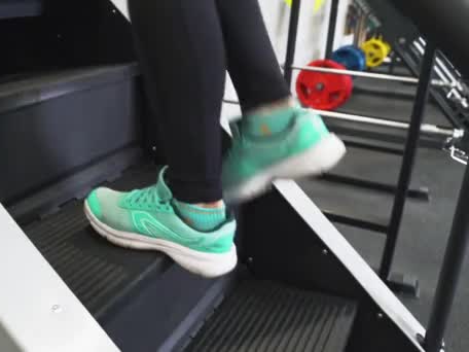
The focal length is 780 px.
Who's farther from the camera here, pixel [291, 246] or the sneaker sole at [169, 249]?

pixel [291, 246]

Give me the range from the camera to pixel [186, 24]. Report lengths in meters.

1.08

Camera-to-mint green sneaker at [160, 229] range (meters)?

1.24

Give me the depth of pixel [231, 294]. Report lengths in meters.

1.58

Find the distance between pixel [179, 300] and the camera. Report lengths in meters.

1.41

